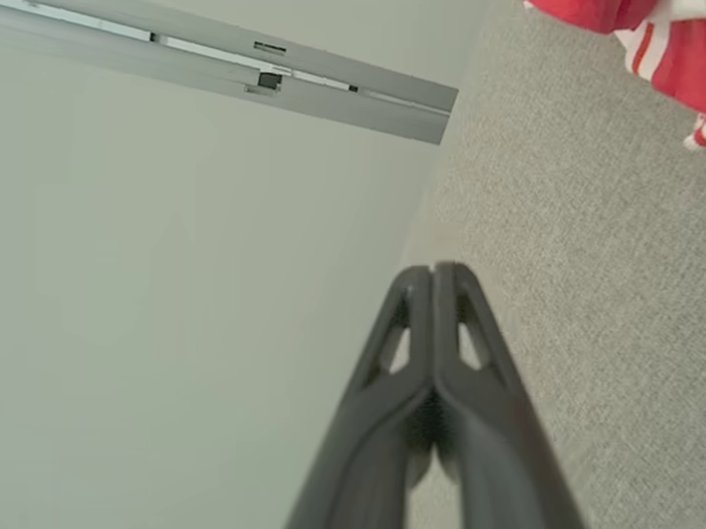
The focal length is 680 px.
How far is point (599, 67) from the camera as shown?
10.44 inches

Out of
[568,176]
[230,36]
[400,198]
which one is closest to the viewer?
[568,176]

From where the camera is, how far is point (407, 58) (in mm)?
774

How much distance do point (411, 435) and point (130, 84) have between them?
0.75 metres

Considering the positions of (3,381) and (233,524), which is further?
(233,524)

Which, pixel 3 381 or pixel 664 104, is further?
pixel 3 381

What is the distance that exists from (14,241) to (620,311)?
781mm

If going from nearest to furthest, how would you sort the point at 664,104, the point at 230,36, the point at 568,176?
the point at 664,104, the point at 568,176, the point at 230,36

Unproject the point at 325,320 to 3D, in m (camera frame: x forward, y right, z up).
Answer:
(0.942, -0.035, -0.075)

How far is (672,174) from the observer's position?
0.21 m

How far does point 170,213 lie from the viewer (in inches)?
33.01

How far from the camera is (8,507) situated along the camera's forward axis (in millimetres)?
1060

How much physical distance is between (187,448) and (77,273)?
32.6 centimetres

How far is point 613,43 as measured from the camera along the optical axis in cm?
26.0

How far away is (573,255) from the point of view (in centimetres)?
26.2

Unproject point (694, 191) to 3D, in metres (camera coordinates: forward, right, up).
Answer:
(0.204, 0.107, 0.023)

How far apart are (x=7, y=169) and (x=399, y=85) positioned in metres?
0.45

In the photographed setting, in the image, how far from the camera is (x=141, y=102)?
2.512 feet

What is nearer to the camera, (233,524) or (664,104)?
(664,104)

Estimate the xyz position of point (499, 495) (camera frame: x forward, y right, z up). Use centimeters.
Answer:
(6.8, 1.5, -2.3)

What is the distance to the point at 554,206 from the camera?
11.08 inches

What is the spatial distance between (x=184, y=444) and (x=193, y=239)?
34.7 centimetres

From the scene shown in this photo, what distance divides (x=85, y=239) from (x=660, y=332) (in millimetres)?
761
